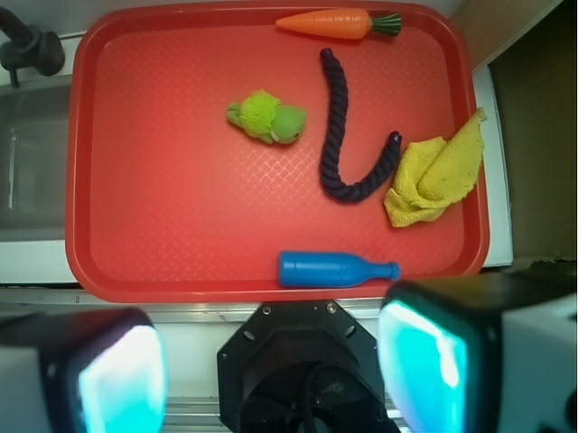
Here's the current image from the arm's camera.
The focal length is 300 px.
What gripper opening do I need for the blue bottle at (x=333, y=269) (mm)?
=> 31 mm
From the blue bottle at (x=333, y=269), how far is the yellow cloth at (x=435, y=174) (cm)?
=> 13.5 cm
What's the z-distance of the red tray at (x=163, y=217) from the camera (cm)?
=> 29.1 cm
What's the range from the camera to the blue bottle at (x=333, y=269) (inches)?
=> 10.4 in
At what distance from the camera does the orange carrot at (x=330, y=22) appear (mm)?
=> 290 mm
